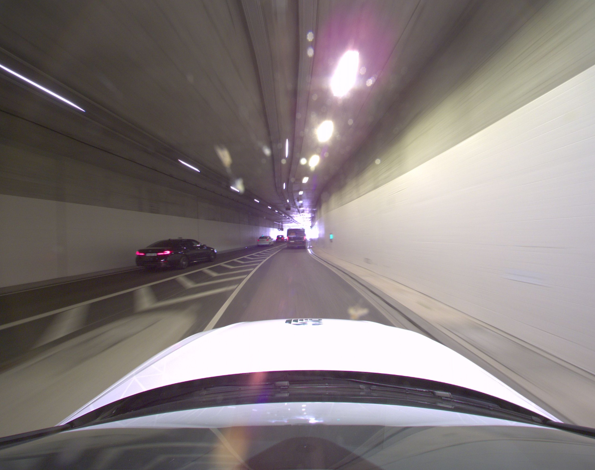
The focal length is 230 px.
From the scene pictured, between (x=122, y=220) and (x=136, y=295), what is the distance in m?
7.96

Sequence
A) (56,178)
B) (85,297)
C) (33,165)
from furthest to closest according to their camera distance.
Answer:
(56,178) → (33,165) → (85,297)

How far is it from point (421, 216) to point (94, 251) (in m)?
13.3

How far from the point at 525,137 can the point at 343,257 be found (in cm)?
1014

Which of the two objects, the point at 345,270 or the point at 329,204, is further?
the point at 329,204

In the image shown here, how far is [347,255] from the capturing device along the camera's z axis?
1197 cm

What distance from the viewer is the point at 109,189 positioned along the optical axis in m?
11.3

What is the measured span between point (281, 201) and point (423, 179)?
1930cm

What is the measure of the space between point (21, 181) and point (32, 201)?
705 millimetres

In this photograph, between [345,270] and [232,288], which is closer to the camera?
[232,288]

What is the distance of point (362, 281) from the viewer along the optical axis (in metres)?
6.93

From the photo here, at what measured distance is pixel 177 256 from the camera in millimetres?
10612

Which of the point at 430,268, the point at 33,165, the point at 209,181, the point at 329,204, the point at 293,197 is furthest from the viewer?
the point at 293,197

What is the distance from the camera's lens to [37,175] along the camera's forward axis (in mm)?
8484

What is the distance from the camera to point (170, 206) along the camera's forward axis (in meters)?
15.9

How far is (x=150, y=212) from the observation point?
13961 millimetres

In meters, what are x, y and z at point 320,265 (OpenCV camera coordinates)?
(1.13, 1.45, 10.61)

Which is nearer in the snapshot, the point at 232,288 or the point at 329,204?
the point at 232,288

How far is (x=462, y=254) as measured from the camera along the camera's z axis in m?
4.00

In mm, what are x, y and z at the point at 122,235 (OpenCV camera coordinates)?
(-9153, 19, 11984)

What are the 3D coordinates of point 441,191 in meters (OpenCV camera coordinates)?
(2.92, -0.86, 4.47)

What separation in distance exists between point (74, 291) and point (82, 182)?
5902 millimetres

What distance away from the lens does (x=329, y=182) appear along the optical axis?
50.7 feet
